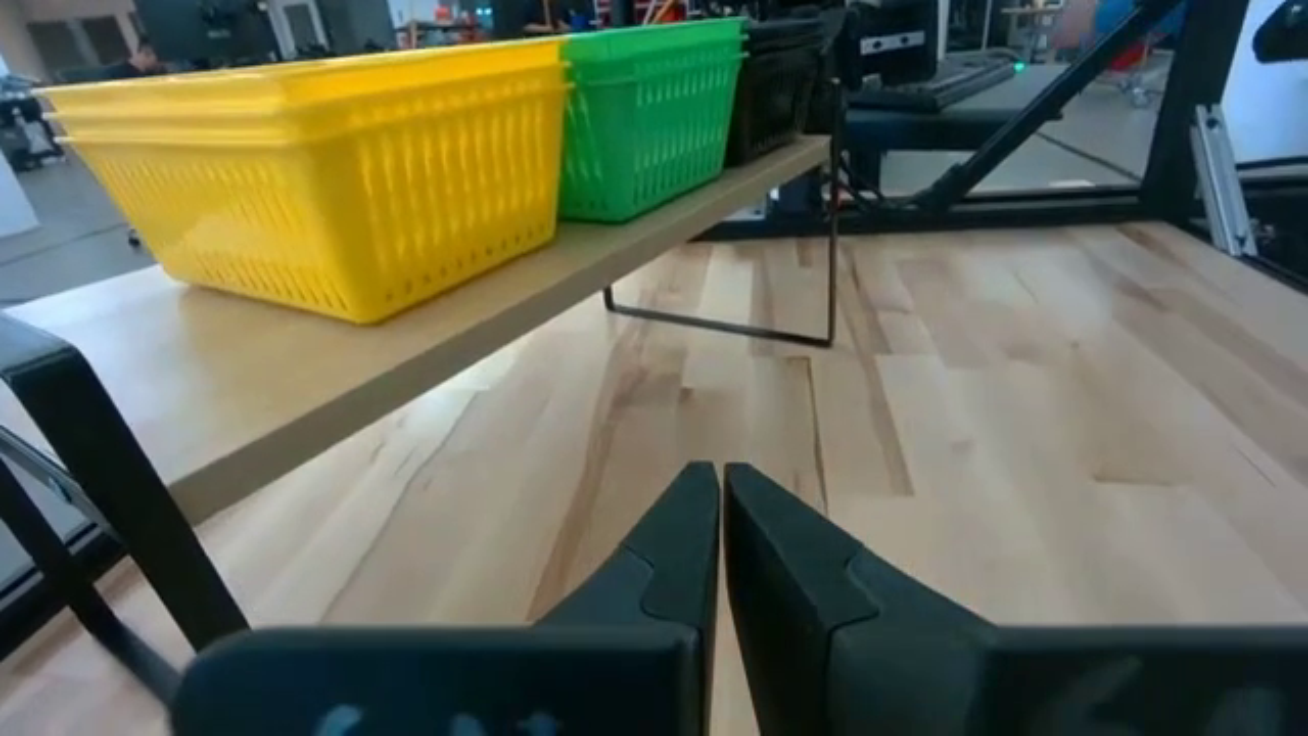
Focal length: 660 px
### Tell me how wide the yellow basket at (330,185) is. Roughly is fine.
roughly 0.08 metres

### So how far is the black basket at (783,48) from the green basket at (646,119)? Roughly is fine.
roughly 0.15 metres

### From the image, estimate how long the yellow basket at (330,185) really is. Roughly is fine.
roughly 0.18 metres

### Quick one: depth of the yellow basket at (330,185)? Roughly is fine.
roughly 0.19 metres

### Which is nearer to the camera, would you say: the green basket at (646,119) or the black basket at (783,48)?
the green basket

